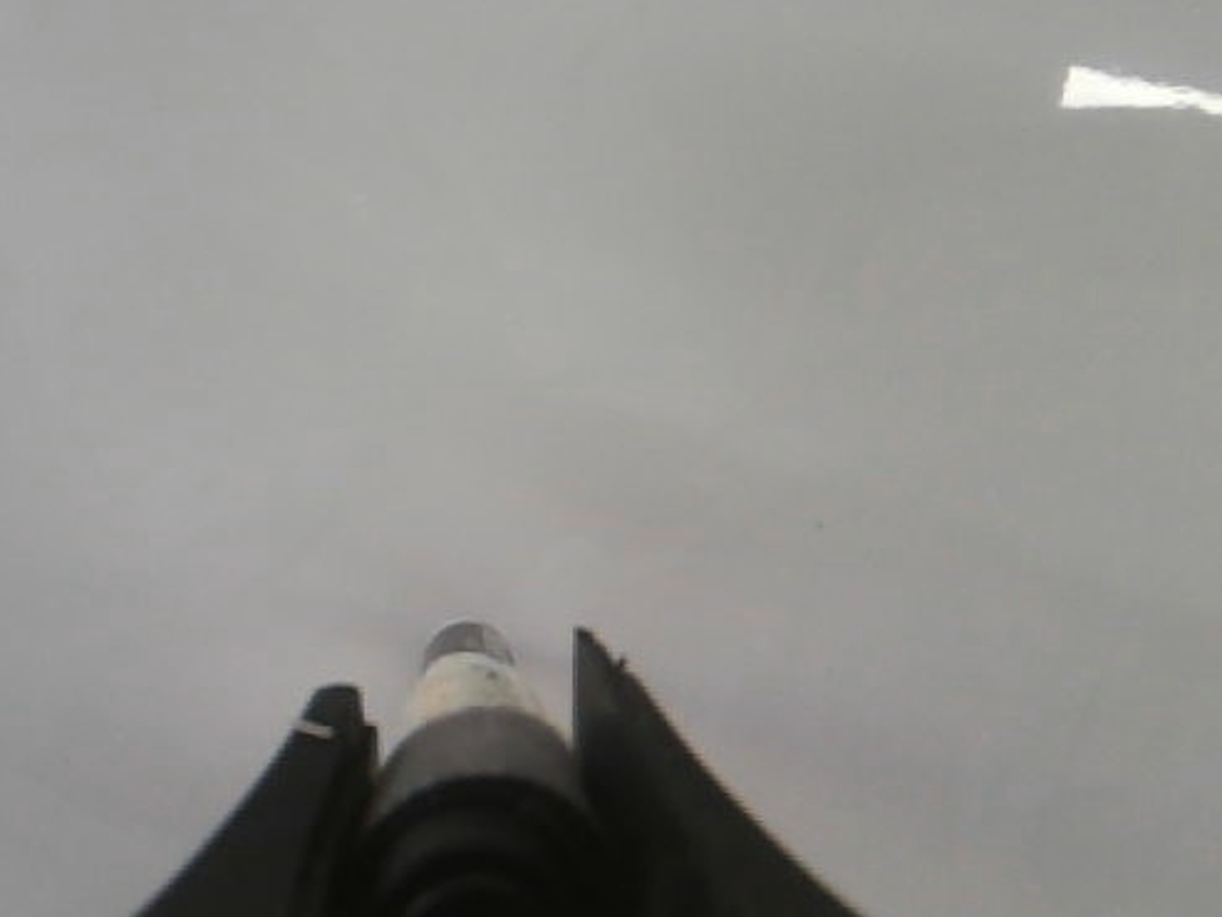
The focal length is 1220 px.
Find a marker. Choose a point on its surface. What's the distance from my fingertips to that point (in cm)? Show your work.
Where the fingertips would meet: pixel (489, 774), depth ≈ 11.7 cm
Marker: pixel (472, 843), depth ≈ 8.6 cm
Forward = object depth - fingertip depth = 8.6 - 11.7 = -3.1 cm
Right of the fingertips ≈ -0.2 cm
Down from the fingertips ≈ -0.4 cm
Distance = √(forward² + right² + down²) = √((-3.1)² + (-0.2)² + (-0.4)²) = 3.1 cm
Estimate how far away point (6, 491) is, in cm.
25.5
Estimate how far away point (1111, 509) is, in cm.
19.3
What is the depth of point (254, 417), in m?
0.23
